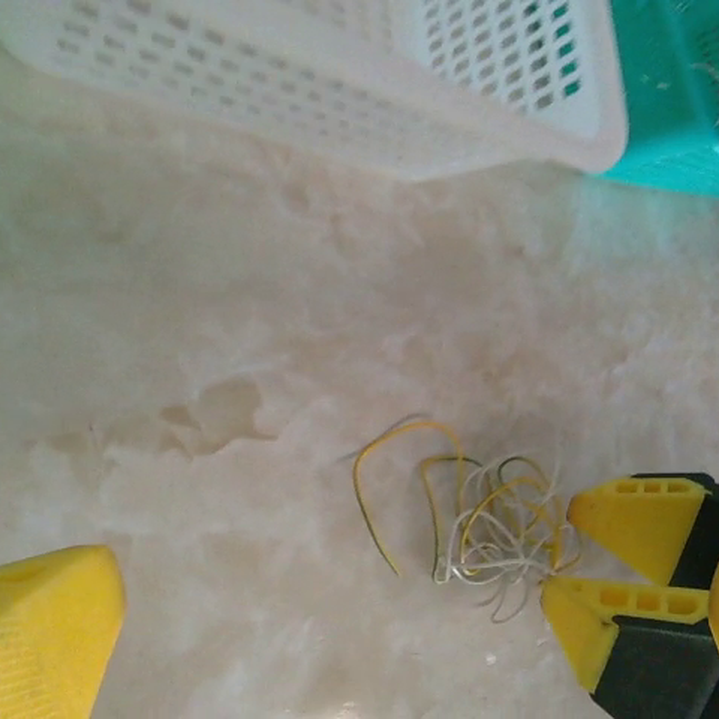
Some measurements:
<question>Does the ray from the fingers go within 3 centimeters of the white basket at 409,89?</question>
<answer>no</answer>
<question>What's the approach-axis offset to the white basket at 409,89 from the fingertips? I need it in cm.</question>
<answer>12.7 centimeters</answer>
